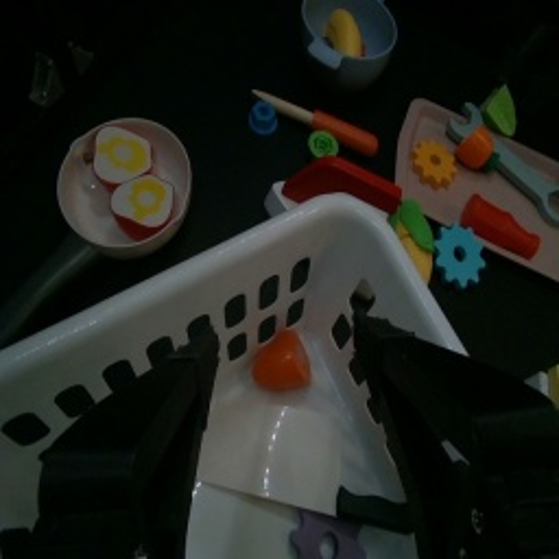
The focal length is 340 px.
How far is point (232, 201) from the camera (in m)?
0.349
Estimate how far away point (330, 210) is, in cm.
21.7
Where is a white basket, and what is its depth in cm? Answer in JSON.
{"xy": [302, 269], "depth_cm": 24.7}
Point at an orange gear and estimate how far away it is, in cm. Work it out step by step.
Position in the image: (433, 164)
Edges: (434, 140), (434, 186)
Span in the image = 186 − 140 = 46 px
Real span ≈ 5.1 cm
Depth = focal length × real span / span in the image = 340 × 5.1 / 46 = 37.7 cm
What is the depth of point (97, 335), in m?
0.171
